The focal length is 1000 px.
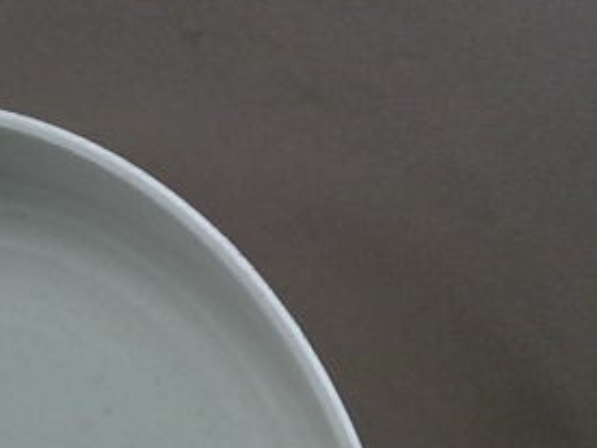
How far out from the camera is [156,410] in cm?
19.7

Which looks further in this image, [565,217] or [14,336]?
[14,336]

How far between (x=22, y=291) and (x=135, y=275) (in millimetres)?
27

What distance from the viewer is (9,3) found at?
212 millimetres

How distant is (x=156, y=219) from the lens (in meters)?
0.183

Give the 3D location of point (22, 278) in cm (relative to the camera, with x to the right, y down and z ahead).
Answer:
(-5.7, 1.1, 20.6)

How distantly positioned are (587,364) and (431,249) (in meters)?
0.034

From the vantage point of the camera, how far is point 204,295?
188mm

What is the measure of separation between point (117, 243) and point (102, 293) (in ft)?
0.039

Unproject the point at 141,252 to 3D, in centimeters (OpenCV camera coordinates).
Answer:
(-3.0, 0.5, 19.2)

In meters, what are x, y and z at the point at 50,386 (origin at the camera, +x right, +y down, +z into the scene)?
(-0.051, 0.033, 0.204)

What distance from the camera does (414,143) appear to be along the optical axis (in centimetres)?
18.8

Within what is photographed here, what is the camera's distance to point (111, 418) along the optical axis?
7.87 inches

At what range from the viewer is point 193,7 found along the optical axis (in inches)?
7.90

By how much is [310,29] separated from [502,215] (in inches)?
2.03

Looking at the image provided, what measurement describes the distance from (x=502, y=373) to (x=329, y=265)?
38mm

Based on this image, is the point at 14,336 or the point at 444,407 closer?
the point at 444,407

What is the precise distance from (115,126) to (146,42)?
18 millimetres

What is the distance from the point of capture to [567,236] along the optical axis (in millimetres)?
180

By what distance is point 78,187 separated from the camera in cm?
19.0
